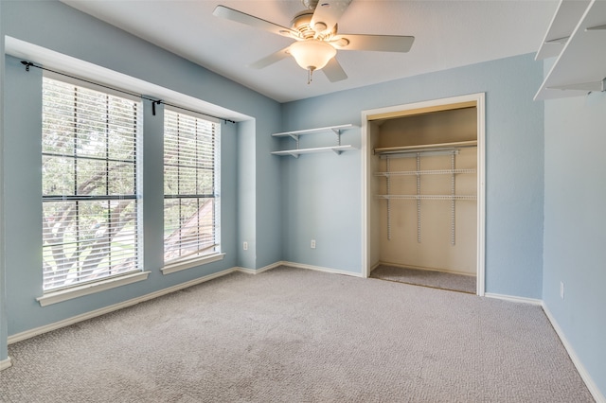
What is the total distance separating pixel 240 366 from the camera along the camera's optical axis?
186cm

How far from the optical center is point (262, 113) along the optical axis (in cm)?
411

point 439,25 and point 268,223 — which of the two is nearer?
point 439,25

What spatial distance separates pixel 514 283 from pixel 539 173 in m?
1.14

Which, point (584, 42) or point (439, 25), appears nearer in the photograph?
point (584, 42)

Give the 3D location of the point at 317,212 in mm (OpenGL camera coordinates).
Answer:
(215, -159, -4176)

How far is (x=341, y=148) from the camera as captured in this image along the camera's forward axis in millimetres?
3762

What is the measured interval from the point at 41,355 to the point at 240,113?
304 centimetres

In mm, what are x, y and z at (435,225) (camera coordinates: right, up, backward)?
(1940, -355, -4188)

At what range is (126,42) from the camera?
253cm

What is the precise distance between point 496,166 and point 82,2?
397cm

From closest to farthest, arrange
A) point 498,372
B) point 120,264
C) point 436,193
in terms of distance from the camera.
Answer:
1. point 498,372
2. point 120,264
3. point 436,193

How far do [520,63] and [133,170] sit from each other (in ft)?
13.5

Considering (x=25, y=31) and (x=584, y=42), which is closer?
(x=584, y=42)

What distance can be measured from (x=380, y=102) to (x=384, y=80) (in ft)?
0.86

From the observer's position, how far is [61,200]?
239cm

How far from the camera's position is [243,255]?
4.14 meters

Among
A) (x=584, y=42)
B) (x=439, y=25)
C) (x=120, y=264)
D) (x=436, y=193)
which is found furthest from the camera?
(x=436, y=193)

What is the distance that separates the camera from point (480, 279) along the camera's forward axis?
3.11 meters

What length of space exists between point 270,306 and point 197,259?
1.27 metres

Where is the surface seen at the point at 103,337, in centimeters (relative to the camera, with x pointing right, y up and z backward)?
(-155, -106, -221)

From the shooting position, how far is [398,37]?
1763 mm

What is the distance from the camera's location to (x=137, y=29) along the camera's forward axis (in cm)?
249
